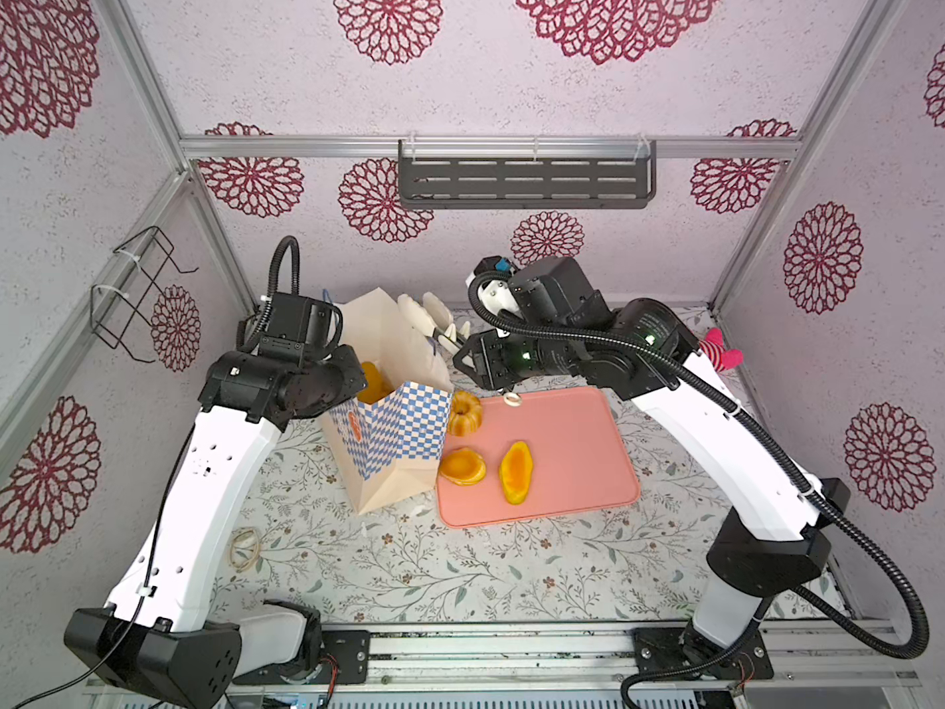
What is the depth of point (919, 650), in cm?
38.4
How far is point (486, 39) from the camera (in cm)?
82.1
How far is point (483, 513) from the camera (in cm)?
90.1
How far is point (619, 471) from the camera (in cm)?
95.3
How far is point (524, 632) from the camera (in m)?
0.787
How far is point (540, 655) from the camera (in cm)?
77.2
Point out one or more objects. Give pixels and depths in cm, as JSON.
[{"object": "round yellow tart bread", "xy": [463, 466], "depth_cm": 90.7}, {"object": "beige rubber band loop", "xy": [233, 537], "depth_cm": 85.8}]
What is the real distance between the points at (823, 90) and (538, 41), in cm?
52.1
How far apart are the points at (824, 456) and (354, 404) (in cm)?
86.7
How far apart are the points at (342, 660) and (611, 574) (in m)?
0.452
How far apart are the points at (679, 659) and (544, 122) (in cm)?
93.4
